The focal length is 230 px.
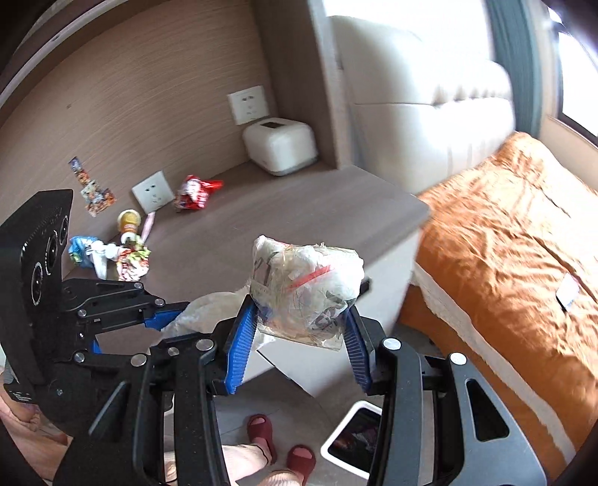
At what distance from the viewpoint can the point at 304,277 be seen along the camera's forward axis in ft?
0.324

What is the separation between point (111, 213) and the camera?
42.9 centimetres

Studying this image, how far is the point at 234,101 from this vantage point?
448 millimetres

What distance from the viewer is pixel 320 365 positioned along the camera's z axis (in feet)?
1.569

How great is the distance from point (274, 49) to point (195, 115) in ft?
0.769

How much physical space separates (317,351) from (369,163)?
1.700 ft

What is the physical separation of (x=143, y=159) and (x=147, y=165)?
18mm

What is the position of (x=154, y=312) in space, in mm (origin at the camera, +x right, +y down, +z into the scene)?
(-102, 47, 133)

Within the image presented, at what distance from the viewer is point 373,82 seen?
455mm

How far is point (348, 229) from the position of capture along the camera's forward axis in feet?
1.028

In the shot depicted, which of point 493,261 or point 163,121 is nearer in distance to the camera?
point 163,121

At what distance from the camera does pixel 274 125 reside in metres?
0.443

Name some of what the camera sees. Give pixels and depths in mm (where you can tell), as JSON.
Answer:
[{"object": "orange cover", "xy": [505, 239]}, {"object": "red snack wrapper", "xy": [196, 193], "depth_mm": 410}, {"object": "crumpled clear plastic bag", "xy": [303, 284]}, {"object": "white tissue box", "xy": [280, 146], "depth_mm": 409}, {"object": "white bin", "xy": [355, 436]}, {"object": "small yellow bottle", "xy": [129, 222], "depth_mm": 397}]

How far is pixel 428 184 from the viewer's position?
629mm

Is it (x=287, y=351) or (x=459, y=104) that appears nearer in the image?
(x=287, y=351)

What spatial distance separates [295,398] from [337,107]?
100.1 centimetres

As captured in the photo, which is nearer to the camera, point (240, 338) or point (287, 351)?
point (240, 338)

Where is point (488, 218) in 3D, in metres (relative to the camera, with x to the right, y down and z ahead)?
(0.659, -0.096, 0.592)
